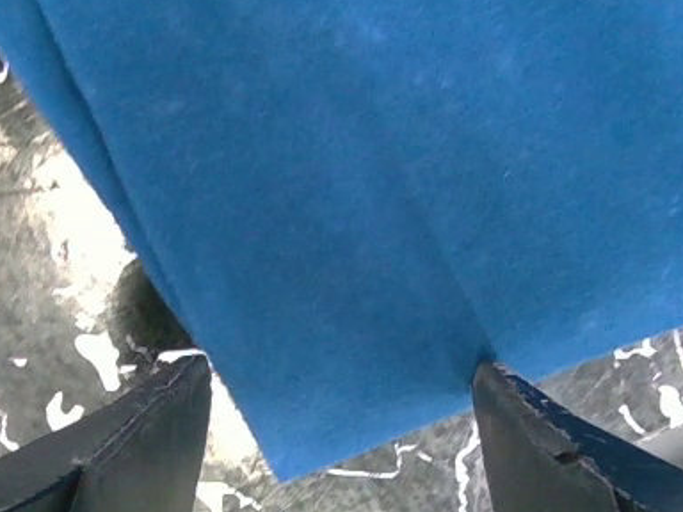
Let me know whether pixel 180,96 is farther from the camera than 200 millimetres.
No

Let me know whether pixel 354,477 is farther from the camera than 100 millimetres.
Yes

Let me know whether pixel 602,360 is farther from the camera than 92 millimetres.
Yes

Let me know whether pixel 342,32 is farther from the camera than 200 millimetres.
No

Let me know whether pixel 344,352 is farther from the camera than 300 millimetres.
No

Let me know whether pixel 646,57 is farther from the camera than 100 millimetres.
Yes

